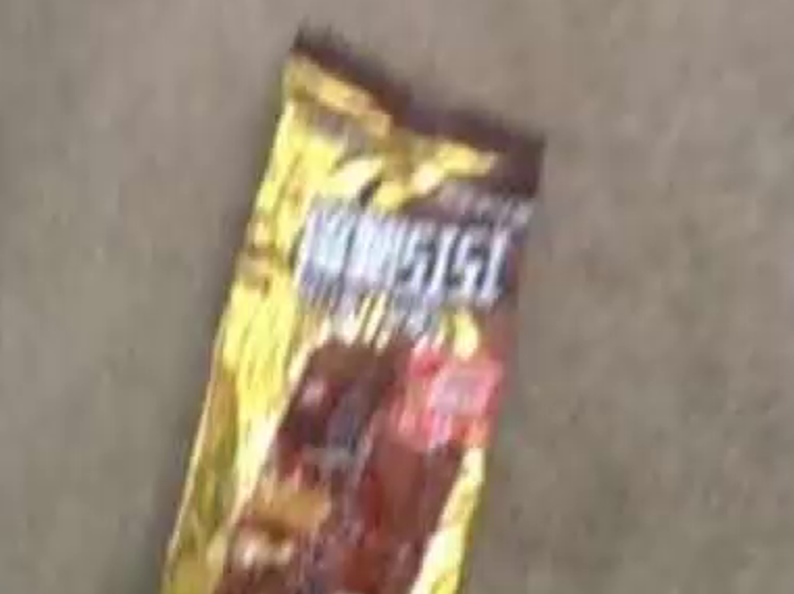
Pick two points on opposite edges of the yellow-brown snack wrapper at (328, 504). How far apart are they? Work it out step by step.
Actual span ≈ 7.0 cm
Endpoints: (185, 472), (469, 537)
Span in pixels = sqrt((469 - 185)^2 + (537 - 472)^2) = 291 px
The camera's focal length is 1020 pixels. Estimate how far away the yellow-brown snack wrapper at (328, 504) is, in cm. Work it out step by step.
Depth = focal length * actual span / span in pixels = 1020 * 7.0 / 291 = 24.5 cm
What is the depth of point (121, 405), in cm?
25.8
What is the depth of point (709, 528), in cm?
26.4
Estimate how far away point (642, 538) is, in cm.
26.1
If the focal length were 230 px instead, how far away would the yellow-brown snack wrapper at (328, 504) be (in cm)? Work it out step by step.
Depth = focal length * actual span / span in pixels = 230 * 7.0 / 291 = 5.5 cm
